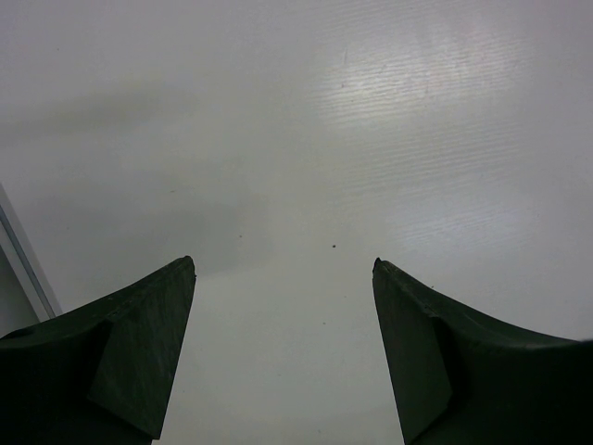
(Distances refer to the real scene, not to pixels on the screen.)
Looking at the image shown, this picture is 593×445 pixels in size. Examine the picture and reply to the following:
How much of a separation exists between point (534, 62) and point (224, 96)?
0.820ft

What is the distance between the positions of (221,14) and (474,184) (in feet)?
0.81

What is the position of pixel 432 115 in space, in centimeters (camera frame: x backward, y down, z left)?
(-29.6, -8.8, -10.8)

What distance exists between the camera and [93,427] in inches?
3.02

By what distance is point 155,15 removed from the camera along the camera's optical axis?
25.5 centimetres

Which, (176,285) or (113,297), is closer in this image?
(113,297)

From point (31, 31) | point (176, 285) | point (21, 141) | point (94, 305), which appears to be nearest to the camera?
point (94, 305)

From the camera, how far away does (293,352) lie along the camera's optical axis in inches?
13.96

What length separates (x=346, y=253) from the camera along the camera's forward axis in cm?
32.7

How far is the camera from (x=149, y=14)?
254mm

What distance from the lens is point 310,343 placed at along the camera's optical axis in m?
0.35

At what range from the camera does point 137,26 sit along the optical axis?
25.6cm

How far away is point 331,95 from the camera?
0.931ft

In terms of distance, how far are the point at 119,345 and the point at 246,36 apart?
0.800 feet

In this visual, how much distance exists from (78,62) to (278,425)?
14.86 inches

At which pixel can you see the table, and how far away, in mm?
[389,120], 294 mm

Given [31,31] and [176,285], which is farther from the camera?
[31,31]

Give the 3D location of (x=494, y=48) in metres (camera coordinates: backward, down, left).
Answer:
(-0.285, -0.138, -0.154)
